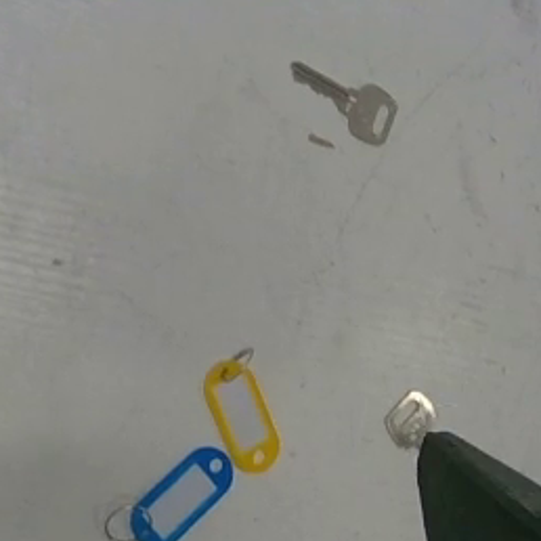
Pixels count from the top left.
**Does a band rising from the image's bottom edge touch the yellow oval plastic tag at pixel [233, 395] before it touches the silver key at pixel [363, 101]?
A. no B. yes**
B.

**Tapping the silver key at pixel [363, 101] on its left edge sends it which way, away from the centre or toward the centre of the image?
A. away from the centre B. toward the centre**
A.

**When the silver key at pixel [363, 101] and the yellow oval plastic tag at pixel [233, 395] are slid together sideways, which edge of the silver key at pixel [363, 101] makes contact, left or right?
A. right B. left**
B.

